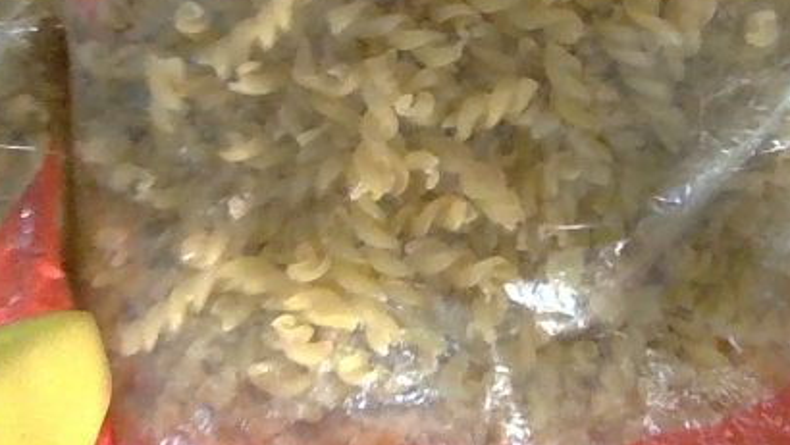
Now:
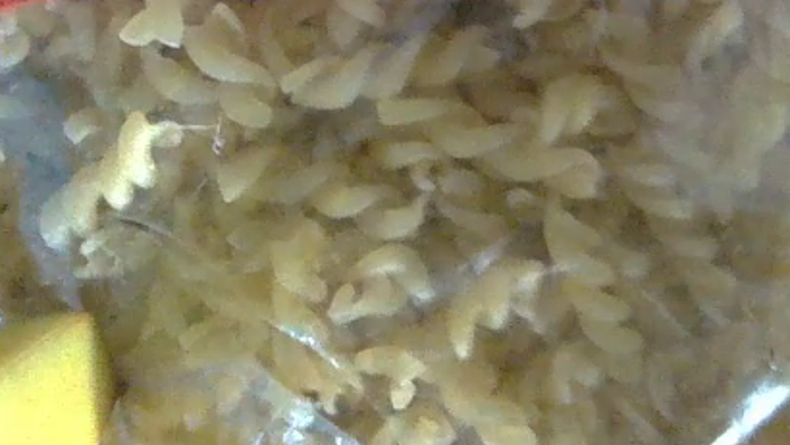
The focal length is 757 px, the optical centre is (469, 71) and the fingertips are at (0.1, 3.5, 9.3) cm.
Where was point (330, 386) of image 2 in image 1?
[388, 175]
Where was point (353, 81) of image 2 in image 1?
out of view
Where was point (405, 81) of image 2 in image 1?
out of view
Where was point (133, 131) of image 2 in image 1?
out of view
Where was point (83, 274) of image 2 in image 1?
[237, 88]
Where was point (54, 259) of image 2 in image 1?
[220, 82]
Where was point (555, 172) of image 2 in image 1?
[550, 22]
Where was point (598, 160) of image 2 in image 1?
[583, 21]
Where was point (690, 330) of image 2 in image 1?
[648, 149]
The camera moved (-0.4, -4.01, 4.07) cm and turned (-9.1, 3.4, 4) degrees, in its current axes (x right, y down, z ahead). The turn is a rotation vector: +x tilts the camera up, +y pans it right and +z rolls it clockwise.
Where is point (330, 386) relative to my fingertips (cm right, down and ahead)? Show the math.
In image 1: (388, 175)
Lens distortion: small
Corrected for the turn = (388, 175) rotated by (9.1, -3.4, -4) degrees = (346, 61)
Parallax in y = 61 − 386 = -325 px
Pixels from centre = 61 − 71 = -10 px
Depth = (focal length × move down − pixels from centre × move ahead) ÷ parallax = (757 × (-4.01) − (-10) × 4.07) ÷ (-325) = (-3035.57 − (-40.7)) ÷ (-325) = -2994.87 ÷ (-325) = 9.2 cm
Right of the camera = (x − centre x) × depth ÷ focal length = (330 − 469) × 9.2 ÷ 757 = -1.7 cm
Down from the camera = (y − centre y) × depth ÷ focal length = (386 − 71) × 9.2 ÷ 757 = 3.8 cm
From the fingertips = (right, down, depth) − fingertips = (-1.7, 3.8, 9.2) − (0.1, 3.5, 9.3) = (-1.8, 0.3, -0.1) cm
Between the fingers? yes
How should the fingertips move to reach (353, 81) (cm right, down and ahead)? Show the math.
In image 1: out of view, so can't triangulate
Depth ≈ 8.3 cm
Right of the camera = (x − centre x) × depth ÷ focal length = (353 − 469) × 8.3 ÷ 757 = -1.3 cm
Down from the camera = (y − centre y) × depth ÷ focal length = (81 − 71) × 8.3 ÷ 757 = 0.1 cm
From the fingertips = (right, down, depth) − fingertips = (-1.3, 0.1, 8.3) − (0.1, 3.5, 9.3) = (-1.4, -3.4, -1.0) cm
Between the fingers? no
